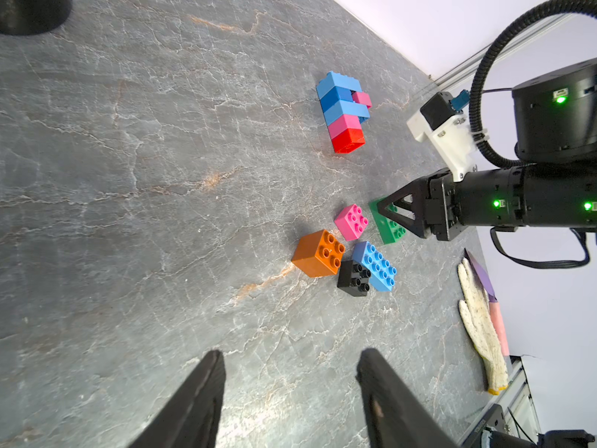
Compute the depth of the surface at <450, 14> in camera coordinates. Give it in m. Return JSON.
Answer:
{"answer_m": 0.573}
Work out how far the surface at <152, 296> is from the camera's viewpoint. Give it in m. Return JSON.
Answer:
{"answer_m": 0.183}
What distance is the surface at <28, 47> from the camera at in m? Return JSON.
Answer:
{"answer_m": 0.166}
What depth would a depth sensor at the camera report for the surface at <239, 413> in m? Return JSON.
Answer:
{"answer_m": 0.204}
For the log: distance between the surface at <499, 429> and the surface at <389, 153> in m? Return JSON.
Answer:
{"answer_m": 0.503}
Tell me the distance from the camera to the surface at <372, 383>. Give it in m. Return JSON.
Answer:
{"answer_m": 0.083}
